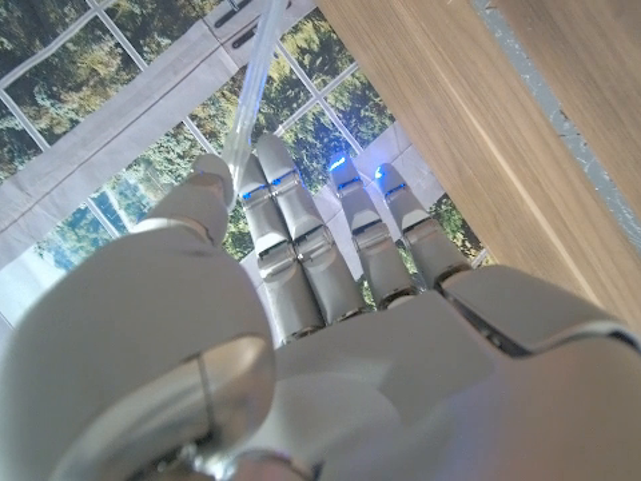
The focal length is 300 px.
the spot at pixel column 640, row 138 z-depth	0.214 meters.
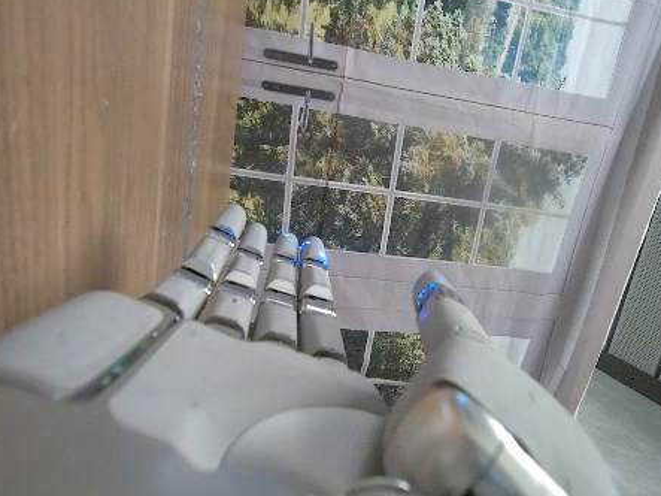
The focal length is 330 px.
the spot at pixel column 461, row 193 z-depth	0.663 meters.
